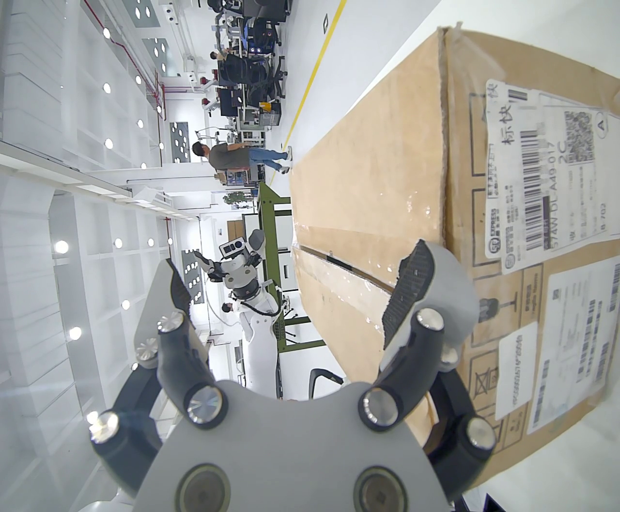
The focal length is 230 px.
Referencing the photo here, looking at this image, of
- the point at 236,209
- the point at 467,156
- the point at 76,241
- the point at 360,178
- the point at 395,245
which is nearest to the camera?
the point at 467,156

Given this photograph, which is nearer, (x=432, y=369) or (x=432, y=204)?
(x=432, y=369)

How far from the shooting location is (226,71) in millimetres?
3108

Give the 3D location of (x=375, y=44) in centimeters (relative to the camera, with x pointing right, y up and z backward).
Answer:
(39.2, 106.2, -113.7)

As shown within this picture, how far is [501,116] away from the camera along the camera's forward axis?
0.086 m

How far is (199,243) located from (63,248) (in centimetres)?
268.6

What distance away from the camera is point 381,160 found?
12.7 cm

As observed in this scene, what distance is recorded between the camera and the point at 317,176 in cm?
23.3

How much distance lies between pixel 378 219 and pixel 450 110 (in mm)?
68

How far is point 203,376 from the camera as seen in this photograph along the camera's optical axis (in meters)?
0.063

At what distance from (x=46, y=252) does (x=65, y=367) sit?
203.3 centimetres

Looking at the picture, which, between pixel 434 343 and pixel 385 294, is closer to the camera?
pixel 434 343

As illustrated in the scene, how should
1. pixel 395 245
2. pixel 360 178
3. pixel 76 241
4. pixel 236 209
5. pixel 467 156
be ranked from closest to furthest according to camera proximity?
pixel 467 156 → pixel 395 245 → pixel 360 178 → pixel 76 241 → pixel 236 209

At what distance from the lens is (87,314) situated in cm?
400.6

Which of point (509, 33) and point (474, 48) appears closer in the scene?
point (474, 48)

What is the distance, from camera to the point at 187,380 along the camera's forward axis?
0.061 metres

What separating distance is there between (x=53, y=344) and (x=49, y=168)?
290.7 cm

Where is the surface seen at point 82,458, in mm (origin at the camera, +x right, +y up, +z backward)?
(-3827, -3738, -3521)

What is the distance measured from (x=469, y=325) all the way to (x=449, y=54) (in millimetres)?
99

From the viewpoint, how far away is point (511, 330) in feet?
0.328

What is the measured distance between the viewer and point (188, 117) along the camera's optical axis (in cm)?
547.7

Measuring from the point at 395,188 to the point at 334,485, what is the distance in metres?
0.118

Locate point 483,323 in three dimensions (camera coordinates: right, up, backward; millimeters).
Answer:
(81, -34, -97)
